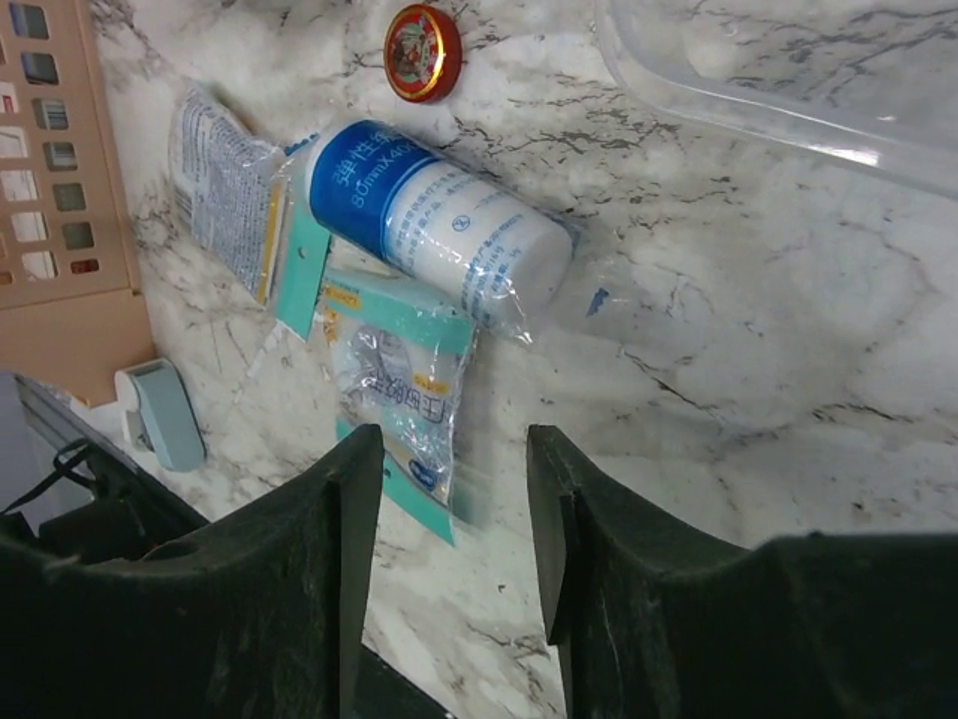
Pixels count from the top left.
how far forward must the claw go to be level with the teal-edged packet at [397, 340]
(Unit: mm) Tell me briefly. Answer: The teal-edged packet at [397, 340]: 50 millimetres.
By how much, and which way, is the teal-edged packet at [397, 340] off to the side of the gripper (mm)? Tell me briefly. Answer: 21 millimetres left, more or less.
